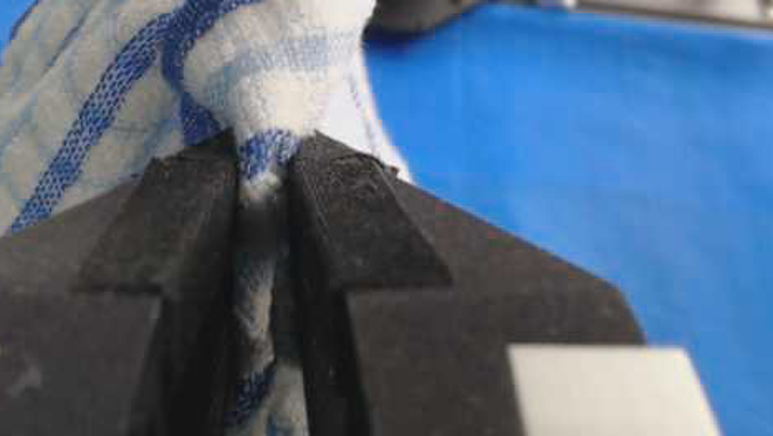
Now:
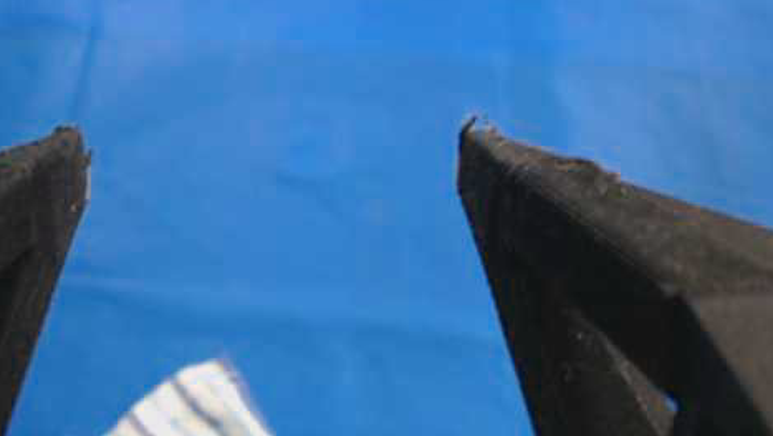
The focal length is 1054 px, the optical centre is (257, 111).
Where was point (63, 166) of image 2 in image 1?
on the gripper
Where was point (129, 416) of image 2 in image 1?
out of view
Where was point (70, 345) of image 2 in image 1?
hidden
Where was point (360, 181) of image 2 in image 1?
hidden
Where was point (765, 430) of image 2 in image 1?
on the gripper
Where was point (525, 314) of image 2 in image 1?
on the gripper
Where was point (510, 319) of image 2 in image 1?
on the gripper
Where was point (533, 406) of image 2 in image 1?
on the gripper
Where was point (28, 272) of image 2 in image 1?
on the gripper
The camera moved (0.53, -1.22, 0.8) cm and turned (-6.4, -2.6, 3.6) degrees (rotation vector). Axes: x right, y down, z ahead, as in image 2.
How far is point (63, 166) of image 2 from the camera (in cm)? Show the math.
In image 1: it moves with the camera, so can't triangulate
Depth: about 15.2 cm
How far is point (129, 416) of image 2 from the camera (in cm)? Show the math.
In image 1: out of view, so can't triangulate
Depth: about 54.7 cm
